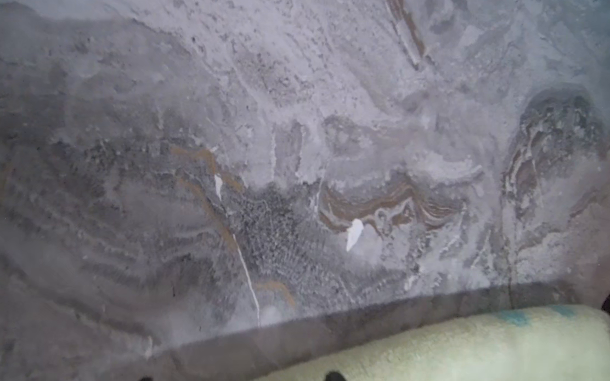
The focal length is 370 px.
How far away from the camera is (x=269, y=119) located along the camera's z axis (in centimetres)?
13.3

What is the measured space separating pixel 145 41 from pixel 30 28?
0.031m

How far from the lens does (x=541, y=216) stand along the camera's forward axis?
0.238 meters

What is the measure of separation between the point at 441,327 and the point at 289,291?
0.246 ft

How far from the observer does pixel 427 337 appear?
6.47 inches

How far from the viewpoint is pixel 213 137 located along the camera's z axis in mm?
121

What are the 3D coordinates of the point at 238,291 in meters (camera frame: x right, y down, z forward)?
(-0.024, 0.033, 0.126)

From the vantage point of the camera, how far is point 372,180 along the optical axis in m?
0.162

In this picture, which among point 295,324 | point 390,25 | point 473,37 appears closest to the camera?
point 295,324

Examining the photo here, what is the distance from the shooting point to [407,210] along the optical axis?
175 mm

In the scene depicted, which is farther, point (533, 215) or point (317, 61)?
point (533, 215)

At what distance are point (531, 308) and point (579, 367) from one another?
4.2 centimetres

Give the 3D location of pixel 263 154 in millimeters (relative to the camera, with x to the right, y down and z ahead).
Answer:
(-16, -12, 132)

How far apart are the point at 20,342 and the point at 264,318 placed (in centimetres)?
7.6

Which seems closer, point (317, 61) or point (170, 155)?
point (170, 155)

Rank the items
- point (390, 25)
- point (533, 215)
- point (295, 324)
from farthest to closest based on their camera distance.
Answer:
point (533, 215), point (390, 25), point (295, 324)

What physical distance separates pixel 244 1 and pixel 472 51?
5.02 inches

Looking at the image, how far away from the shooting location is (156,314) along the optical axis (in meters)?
0.109

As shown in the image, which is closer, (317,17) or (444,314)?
(317,17)

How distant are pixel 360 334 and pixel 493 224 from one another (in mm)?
99

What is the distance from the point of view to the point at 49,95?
92 mm

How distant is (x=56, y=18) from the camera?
3.66 inches

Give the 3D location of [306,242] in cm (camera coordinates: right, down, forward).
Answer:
(-0.1, 1.8, 14.3)
